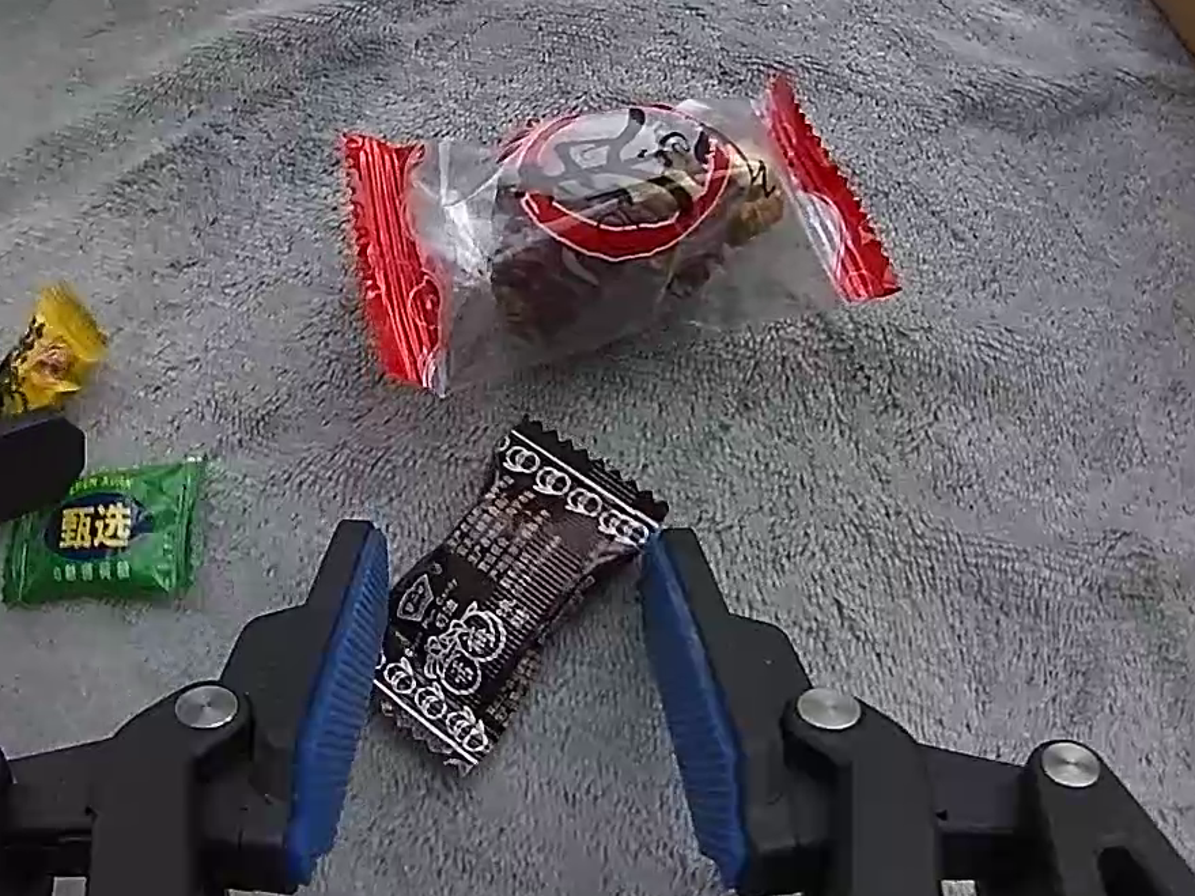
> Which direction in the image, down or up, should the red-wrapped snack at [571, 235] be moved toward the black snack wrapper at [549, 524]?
down
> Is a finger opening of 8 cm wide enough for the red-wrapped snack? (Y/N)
Y
